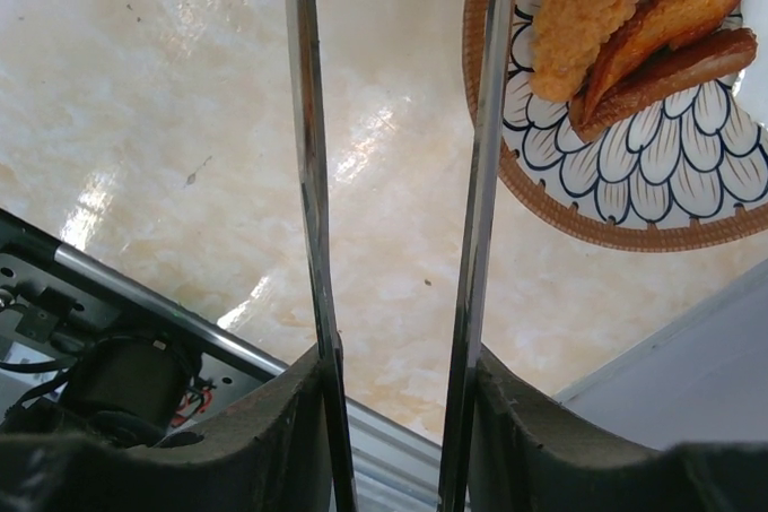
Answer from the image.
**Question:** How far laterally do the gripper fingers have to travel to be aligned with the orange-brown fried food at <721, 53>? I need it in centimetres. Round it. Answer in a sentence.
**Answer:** I need to move sideways to line up with the orange-brown fried food at <721, 53>, and the move is 12 cm right.

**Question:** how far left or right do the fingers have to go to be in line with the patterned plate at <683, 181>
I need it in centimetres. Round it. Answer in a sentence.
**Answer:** The lateral offset of the patterned plate from the gripper fingertips is 14 cm right.

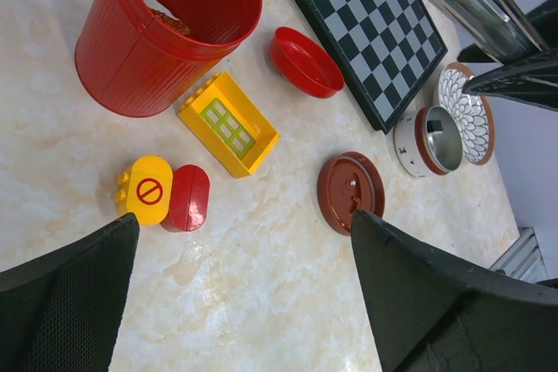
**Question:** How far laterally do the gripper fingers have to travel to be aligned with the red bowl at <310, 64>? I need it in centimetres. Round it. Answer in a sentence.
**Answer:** I need to move sideways to line up with the red bowl, and the move is 9 cm right.

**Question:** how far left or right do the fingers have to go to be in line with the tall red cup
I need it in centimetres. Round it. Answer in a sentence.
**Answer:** The lateral offset of the tall red cup from the gripper fingertips is 7 cm left.

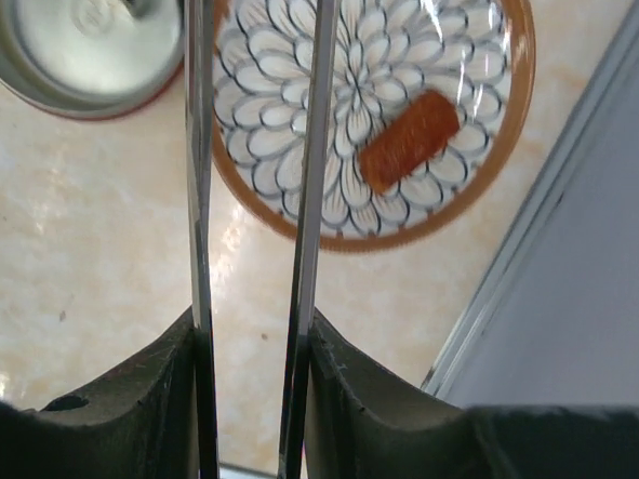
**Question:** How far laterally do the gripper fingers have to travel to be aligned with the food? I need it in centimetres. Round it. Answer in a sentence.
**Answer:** I need to move sideways to line up with the food, and the move is 10 cm right.

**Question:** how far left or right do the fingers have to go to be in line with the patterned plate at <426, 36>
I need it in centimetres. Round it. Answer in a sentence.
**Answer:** The lateral offset of the patterned plate from the gripper fingertips is 11 cm right.

